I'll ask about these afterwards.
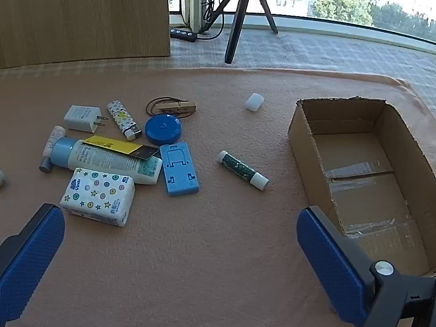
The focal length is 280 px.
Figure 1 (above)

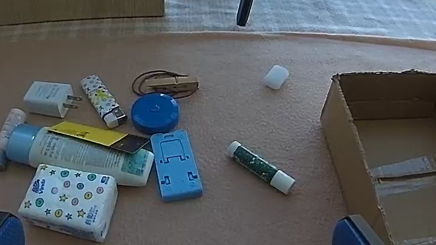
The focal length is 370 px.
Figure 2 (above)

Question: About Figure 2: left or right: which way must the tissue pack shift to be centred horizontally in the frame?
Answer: Right

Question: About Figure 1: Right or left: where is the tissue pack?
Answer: Left

